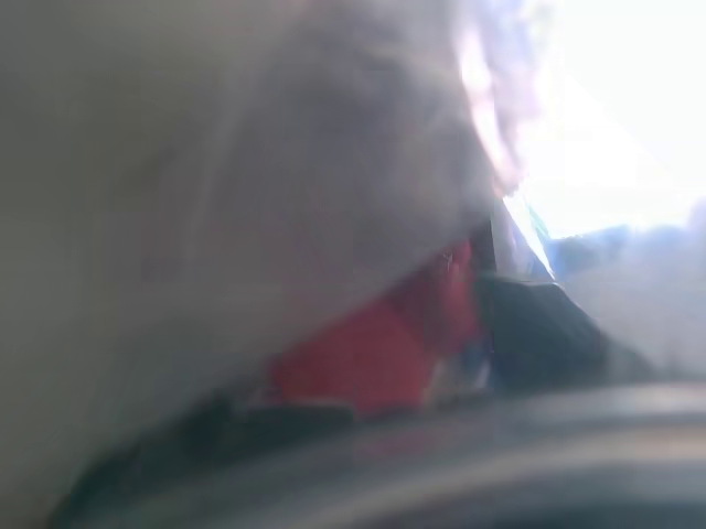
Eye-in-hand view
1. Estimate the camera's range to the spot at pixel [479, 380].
Approximately 9.6 centimeters
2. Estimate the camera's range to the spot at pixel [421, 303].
Approximately 10.2 centimeters
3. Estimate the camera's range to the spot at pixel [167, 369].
Approximately 7.4 centimeters
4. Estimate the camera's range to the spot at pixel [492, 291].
Approximately 10.9 centimeters
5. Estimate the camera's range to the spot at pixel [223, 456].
Approximately 6.5 centimeters
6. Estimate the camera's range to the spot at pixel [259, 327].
Approximately 8.4 centimeters
